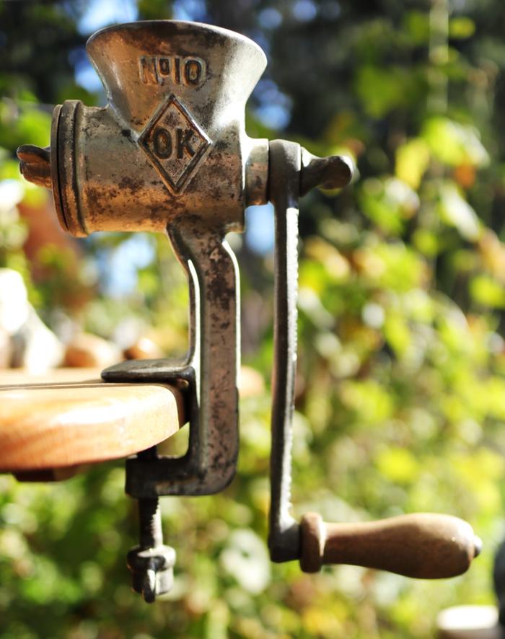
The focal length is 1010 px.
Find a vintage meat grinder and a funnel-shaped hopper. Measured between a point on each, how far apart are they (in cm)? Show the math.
Vintage meat grinder: at (195, 203), depth ≈ 47.7 cm
Funnel-shaped hopper: at (176, 69), depth ≈ 46.7 cm
Offset across the image ≈ 6.1 cm
Depth offset = 47.7 − 46.7 = 1.0 cm
Distance = √(offset across the image² + depth offset²) = √(6.1² + 1.0²) = 6.2 cm
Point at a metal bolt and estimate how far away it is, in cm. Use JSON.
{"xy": [151, 551], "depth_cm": 49.2}
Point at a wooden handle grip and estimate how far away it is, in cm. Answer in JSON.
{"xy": [391, 544], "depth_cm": 48.6}
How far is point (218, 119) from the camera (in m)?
0.475
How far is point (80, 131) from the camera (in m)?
0.469
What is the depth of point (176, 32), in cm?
46.0
